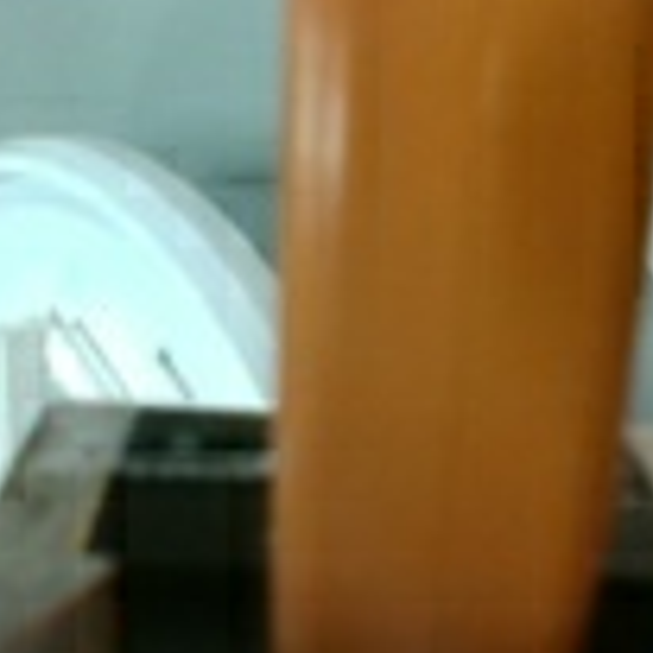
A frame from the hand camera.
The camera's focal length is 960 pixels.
Operator: How far is the segmented tray at (129,275) from me, looking through this camera?
Options: 11.7 centimeters | 24.1 centimeters
Robot: 24.1 centimeters
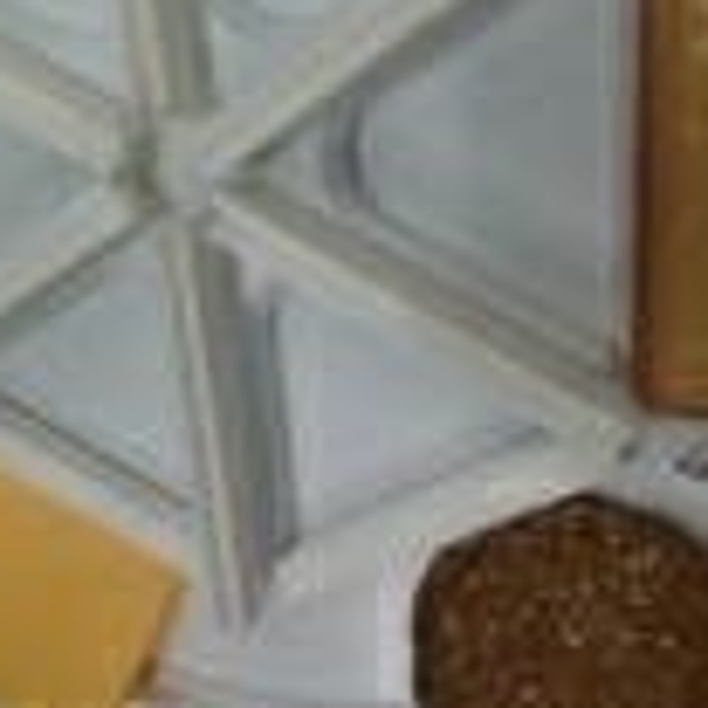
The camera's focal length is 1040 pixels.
Operator: How far is the yellow cheese square at (30,601) from me, looking through this camera?
Options: 14.0 centimeters | 40.0 centimeters | 23.7 centimeters
Robot: 23.7 centimeters
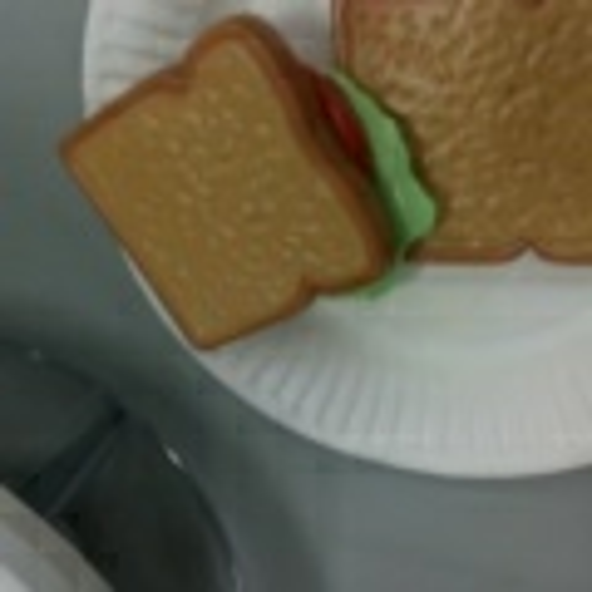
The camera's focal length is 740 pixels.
Operator: How far is the green disc at (397,185) from me, looking through this camera?
Options: 21.6 centimeters | 45.0 centimeters
Robot: 21.6 centimeters
